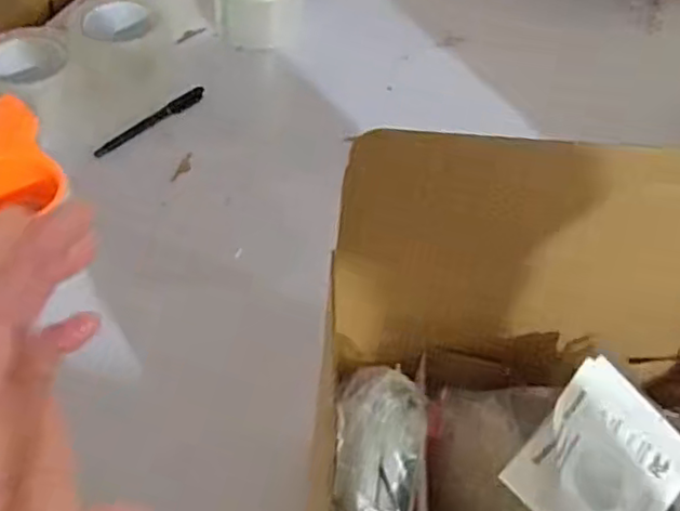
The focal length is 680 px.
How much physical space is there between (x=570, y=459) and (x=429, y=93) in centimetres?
90.2

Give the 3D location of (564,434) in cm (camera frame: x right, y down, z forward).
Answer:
(10.5, 8.4, 33.3)

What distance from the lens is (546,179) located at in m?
0.311

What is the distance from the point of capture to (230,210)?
0.632 m

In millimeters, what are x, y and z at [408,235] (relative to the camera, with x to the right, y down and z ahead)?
(32, -10, 331)

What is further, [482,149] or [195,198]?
[195,198]

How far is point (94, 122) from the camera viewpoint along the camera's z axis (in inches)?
27.98

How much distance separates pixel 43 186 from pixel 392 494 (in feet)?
1.235

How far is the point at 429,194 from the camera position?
31.3cm

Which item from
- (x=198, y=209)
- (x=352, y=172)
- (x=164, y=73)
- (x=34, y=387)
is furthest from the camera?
(x=164, y=73)

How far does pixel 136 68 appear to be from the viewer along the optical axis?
741 mm

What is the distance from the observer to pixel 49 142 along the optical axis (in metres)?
0.665

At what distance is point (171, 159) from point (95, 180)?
2.89 inches

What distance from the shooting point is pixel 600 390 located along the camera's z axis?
34.7 centimetres

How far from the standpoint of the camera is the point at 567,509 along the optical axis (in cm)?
32.4

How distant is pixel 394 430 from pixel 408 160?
13.8cm

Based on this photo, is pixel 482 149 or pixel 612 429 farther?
pixel 612 429

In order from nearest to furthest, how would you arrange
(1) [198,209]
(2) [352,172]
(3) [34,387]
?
(3) [34,387], (2) [352,172], (1) [198,209]

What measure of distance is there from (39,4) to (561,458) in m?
0.737

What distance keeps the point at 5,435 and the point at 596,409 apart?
0.871ft

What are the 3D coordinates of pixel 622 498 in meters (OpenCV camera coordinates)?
(0.132, 0.114, 0.335)

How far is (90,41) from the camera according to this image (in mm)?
681

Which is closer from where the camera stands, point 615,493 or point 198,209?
point 615,493
